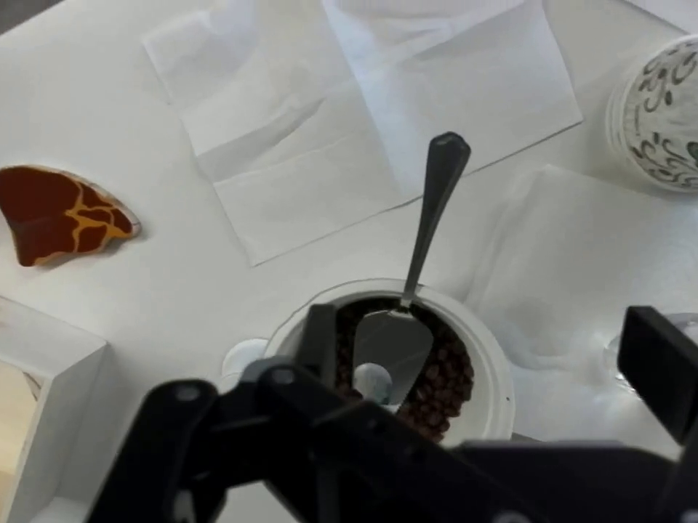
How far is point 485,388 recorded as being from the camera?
321 millimetres

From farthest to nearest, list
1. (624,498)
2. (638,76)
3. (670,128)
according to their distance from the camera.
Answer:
(638,76), (670,128), (624,498)

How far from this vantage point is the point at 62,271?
1.229 ft

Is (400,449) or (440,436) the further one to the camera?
(440,436)

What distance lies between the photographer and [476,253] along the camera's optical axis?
1.140ft

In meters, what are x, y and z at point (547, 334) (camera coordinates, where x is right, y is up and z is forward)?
(0.133, -0.049, 0.352)

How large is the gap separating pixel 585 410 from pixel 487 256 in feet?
0.42

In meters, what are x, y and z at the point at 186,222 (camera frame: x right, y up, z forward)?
(-0.107, 0.026, 0.360)

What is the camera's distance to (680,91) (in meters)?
0.26

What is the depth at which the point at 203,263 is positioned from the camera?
36.5 cm

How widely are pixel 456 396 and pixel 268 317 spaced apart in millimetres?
138

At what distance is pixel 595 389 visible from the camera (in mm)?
354

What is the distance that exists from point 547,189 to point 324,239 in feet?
0.48

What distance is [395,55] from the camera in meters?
0.33

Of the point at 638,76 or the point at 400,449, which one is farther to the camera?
the point at 638,76

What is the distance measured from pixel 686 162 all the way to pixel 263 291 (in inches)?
10.29

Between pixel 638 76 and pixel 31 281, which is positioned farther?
pixel 31 281

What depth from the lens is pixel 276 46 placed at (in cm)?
33.2

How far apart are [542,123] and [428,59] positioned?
81 mm

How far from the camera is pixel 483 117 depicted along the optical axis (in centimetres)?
33.0

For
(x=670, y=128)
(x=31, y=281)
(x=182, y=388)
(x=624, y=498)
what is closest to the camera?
(x=624, y=498)

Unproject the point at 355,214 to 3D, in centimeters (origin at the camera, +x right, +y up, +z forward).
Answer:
(0.5, 3.1, 34.8)

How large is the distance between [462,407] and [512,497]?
289 mm
